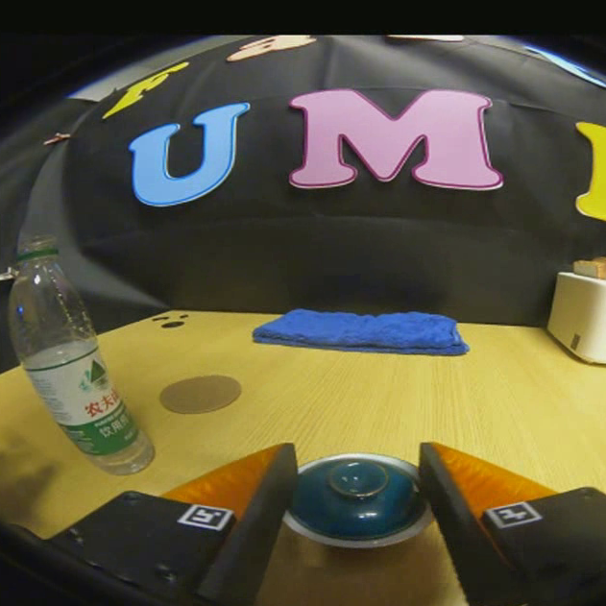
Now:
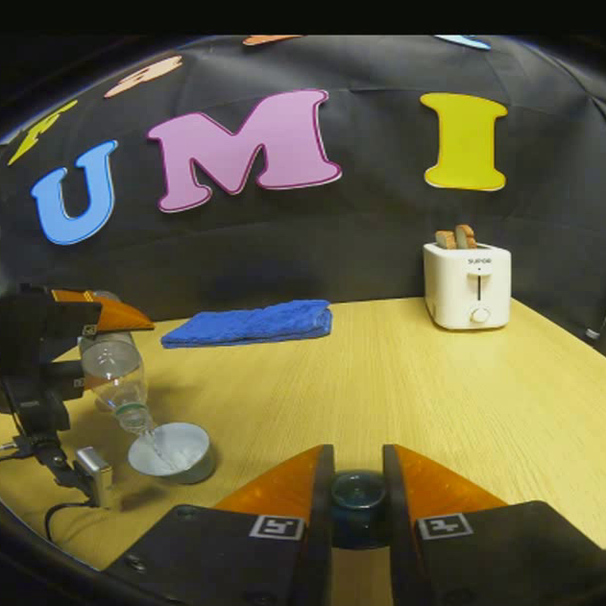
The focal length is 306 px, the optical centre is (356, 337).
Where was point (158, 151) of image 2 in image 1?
[301, 121]
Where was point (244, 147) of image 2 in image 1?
[404, 134]
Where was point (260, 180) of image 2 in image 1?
[416, 172]
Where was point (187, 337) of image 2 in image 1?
[291, 334]
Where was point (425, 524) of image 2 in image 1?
on the gripper
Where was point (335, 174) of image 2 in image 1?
[496, 182]
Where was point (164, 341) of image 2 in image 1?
[257, 334]
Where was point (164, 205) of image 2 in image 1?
[297, 178]
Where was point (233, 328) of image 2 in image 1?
[352, 331]
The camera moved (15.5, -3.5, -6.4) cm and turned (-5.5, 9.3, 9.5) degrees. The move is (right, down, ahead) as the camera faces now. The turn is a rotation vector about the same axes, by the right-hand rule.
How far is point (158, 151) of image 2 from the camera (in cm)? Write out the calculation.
Same point in image 1: (301, 121)
Lens distortion: too large to triangulate
Estimated depth ≈ 41.9 cm
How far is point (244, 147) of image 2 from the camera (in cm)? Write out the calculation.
Same point in image 1: (404, 134)
Lens distortion: too large to triangulate
Estimated depth ≈ 45.2 cm
